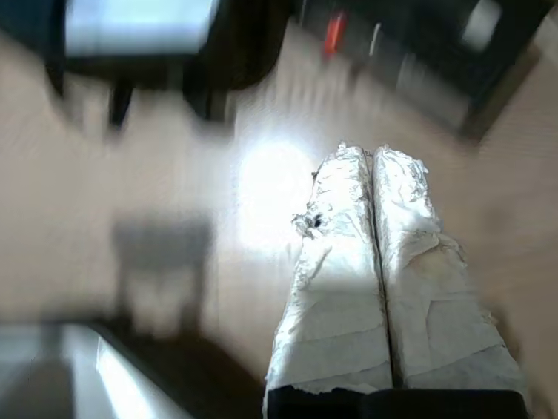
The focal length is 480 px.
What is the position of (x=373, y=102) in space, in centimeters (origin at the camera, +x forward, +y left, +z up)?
(63.6, -12.9, 14.5)

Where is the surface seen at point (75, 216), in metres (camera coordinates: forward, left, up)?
(0.687, 0.278, -0.009)

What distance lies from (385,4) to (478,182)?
25.7 cm

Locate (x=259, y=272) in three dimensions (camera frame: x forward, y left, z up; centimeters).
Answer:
(64.4, 2.4, -8.3)

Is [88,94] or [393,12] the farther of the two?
[88,94]

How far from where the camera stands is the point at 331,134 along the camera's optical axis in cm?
64.3

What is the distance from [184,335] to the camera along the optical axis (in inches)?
25.75

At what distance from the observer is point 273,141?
2.149 feet

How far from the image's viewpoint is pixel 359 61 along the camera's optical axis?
58.3 centimetres

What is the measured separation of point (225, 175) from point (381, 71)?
0.25 meters

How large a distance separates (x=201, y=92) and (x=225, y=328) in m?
0.32

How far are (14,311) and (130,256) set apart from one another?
17.8 centimetres

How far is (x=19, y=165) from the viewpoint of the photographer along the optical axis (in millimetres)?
706

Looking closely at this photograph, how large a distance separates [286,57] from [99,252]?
37.0 cm

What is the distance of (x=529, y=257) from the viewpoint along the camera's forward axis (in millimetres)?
581

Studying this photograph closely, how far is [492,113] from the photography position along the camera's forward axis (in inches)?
23.87

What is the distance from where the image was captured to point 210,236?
0.66 m

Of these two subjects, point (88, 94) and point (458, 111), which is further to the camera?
point (88, 94)

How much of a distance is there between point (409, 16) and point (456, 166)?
0.21m

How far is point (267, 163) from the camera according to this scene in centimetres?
65.4
